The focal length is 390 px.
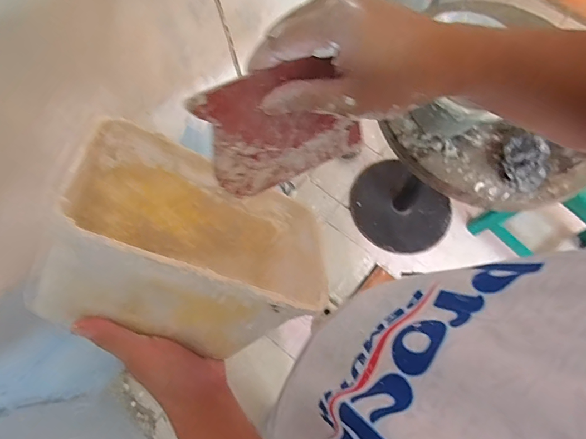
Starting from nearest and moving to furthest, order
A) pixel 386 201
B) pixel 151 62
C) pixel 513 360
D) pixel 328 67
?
1. pixel 513 360
2. pixel 328 67
3. pixel 151 62
4. pixel 386 201

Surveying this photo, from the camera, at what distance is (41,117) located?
0.50m

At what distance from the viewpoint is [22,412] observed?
2.713 feet

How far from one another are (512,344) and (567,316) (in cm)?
3.3

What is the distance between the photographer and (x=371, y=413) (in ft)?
0.92

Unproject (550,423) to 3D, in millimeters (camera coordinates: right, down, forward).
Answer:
(117, 93, 178)

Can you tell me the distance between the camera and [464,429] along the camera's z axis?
0.21 metres

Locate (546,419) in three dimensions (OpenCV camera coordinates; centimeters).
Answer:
(11.7, 9.2, 18.1)

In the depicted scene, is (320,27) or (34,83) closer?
(320,27)

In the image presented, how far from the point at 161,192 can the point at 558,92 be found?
325mm

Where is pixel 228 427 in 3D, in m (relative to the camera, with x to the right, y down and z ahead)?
(-0.056, 0.182, 0.342)

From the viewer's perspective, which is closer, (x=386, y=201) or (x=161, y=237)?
(x=161, y=237)

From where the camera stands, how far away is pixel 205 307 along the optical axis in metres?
0.30

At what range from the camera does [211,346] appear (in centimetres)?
34.2

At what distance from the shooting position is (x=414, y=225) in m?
1.65

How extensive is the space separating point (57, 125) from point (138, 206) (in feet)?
0.90

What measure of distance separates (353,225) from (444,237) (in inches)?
14.75

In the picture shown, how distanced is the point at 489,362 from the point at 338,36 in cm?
20.7

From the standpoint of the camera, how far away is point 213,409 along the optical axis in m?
0.34

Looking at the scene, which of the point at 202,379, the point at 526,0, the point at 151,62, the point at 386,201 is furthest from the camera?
the point at 526,0

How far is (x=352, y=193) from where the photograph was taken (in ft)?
5.36

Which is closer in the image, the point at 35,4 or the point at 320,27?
the point at 320,27

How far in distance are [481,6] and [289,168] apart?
1.01 metres
